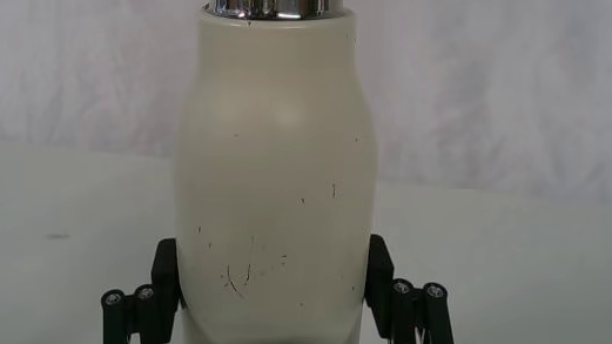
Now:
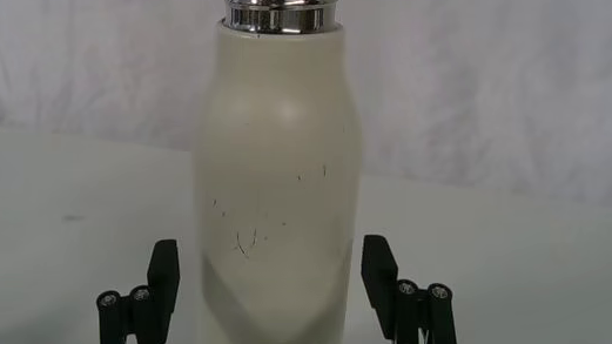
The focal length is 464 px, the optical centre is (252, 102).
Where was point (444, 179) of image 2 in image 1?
[455, 182]
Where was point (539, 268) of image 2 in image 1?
[567, 279]
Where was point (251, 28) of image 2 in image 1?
[241, 14]
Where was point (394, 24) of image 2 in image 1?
[397, 20]
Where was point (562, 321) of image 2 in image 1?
[599, 340]
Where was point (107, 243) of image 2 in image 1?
[96, 263]
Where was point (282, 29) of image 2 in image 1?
[278, 15]
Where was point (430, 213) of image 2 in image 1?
[444, 220]
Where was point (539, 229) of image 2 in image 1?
[563, 235]
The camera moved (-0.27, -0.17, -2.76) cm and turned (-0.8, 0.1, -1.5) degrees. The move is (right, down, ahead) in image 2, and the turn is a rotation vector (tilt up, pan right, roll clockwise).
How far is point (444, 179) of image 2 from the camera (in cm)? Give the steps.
In image 1: (455, 182)
Lens distortion: small
With the camera's turn undone = (455, 182) rotated by (0.8, -0.1, 1.5) degrees = (451, 181)
Parallax in x = 451 - 444 = 7 px, too small to triangulate
Depth ≈ 53.2 cm
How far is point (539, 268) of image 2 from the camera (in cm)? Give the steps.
In image 1: (567, 279)
Lens distortion: small
With the camera's turn undone = (567, 279) rotated by (0.8, -0.1, 1.5) degrees = (560, 280)
Parallax in x = 560 - 539 = 21 px
Pixels from centre = 560 - 252 = 308 px
Depth = (focal length * move right - pixels from centre * move ahead) / parallax = (464 * (-0.27) - 308 * (-2.76)) / 21 = (-125.28 - (-850.08)) / 21 = 724.8 / 21 = 34.5 cm
